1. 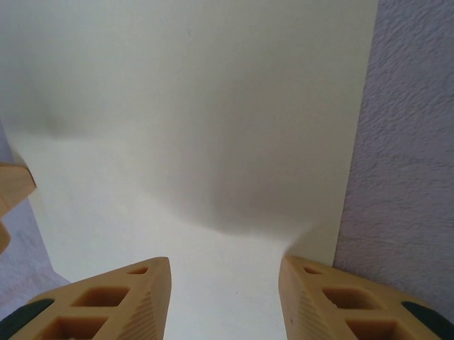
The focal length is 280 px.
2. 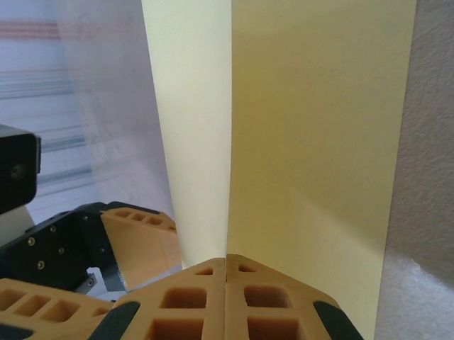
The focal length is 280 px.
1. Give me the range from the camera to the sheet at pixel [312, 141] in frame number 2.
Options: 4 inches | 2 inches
4 inches
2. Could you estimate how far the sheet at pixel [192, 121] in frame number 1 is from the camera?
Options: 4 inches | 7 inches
4 inches
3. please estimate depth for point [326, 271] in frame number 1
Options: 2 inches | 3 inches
3 inches
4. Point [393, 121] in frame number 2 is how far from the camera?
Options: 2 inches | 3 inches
3 inches
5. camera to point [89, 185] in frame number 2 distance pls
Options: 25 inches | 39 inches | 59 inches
25 inches
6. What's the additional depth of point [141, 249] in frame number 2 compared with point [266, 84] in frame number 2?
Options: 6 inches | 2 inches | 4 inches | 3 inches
3 inches
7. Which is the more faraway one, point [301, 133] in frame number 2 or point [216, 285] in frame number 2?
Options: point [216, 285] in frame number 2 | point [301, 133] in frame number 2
point [301, 133] in frame number 2
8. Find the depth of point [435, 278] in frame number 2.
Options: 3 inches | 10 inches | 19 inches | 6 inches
3 inches
